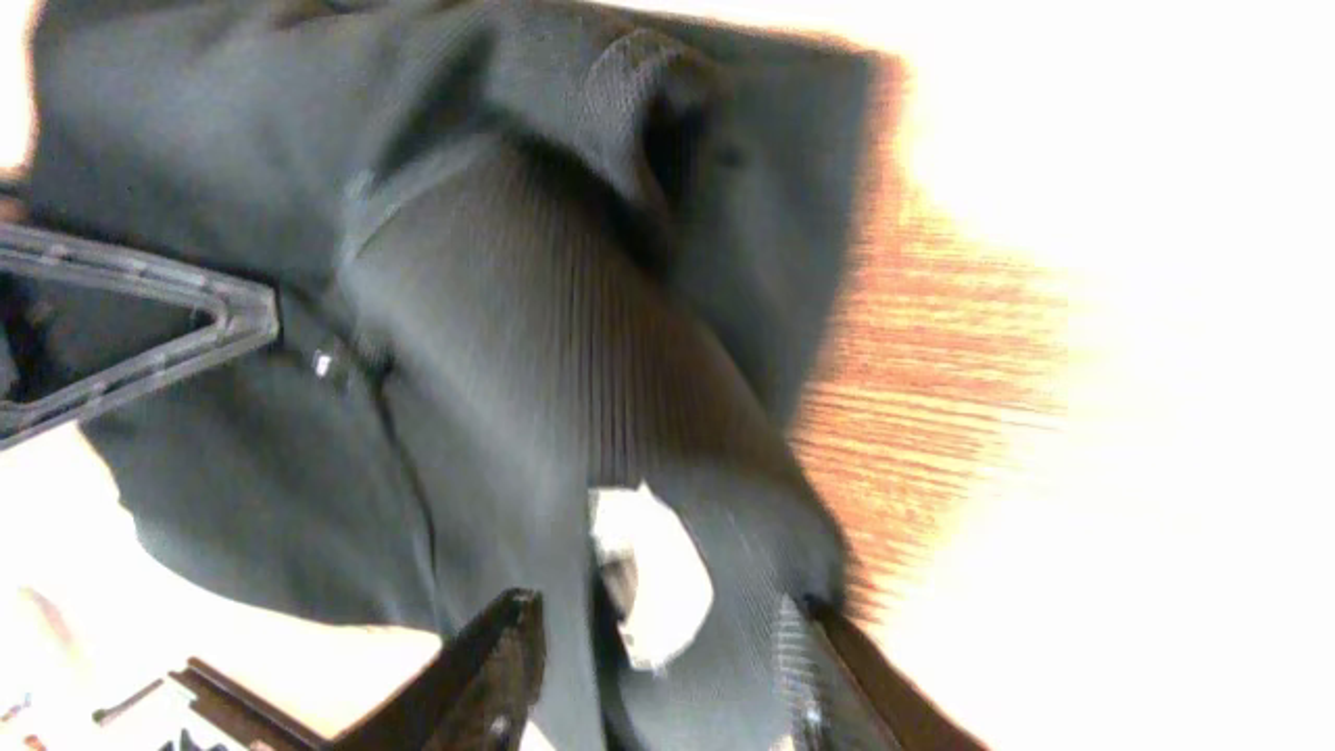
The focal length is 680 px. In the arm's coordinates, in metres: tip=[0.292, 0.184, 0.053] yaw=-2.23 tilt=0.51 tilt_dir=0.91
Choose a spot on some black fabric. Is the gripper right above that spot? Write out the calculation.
Black fabric: at (526, 186)
Where the gripper would land: (731, 527)
Offset right in the picture ≈ -0.055 m
Offset up in the picture ≈ 0.050 m
Picture right, in the arm's axes = (cos(yaw), sin(yaw)) = (cos(-2.23), sin(-2.23)) = (-0.612, -0.790)
Picture up, in the arm's axes = (-sin(yaw), cos(yaw)) = (0.790, -0.612)
Move = offset right × picture right + offset up × picture up = -0.055 × (-0.612, -0.790) + 0.050 × (0.790, -0.612) = (0.073, 0.013) m
Goal = tip + move = (0.292, 0.184) + (0.073, 0.013) = (0.365, 0.197) m
Distance to move = √(0.073² + 0.013²) = 0.074 m
Lined up (within 0.02 m)? 0.074 ≥ 0.02, so no
